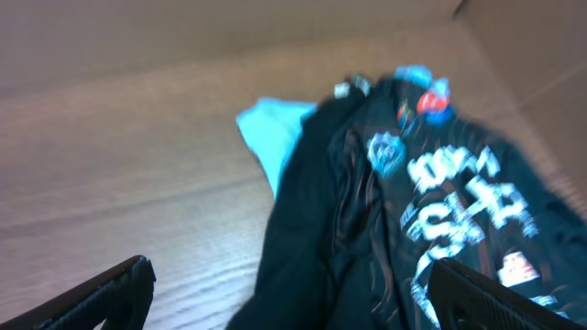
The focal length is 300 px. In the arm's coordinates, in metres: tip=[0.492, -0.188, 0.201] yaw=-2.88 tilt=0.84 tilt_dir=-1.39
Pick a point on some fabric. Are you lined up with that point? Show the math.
Fabric: at (413, 191)
Spot straight below the gripper: (273, 285)
Offset right in the image: about 0.128 m
Offset up in the image: about 0.083 m
Image right, in the arm's axes = (cos(yaw), sin(yaw)) = (cos(-2.88), sin(-2.88)) = (-0.966, -0.259)
Image up, in the arm's axes = (-sin(yaw), cos(yaw)) = (0.259, -0.966)
Move = offset right * image right + offset up * image up = 0.128 * (-0.966, -0.259) + 0.083 * (0.259, -0.966) = (-0.102, -0.113) m
Goal = tip + move = (0.492, -0.188) + (-0.102, -0.113) = (0.390, -0.301) m
Length of the move = sqrt((-0.102)^2 + (-0.113)^2) = 0.152 m
Lined up (within 0.02 m)? 0.152 >= 0.02, so no
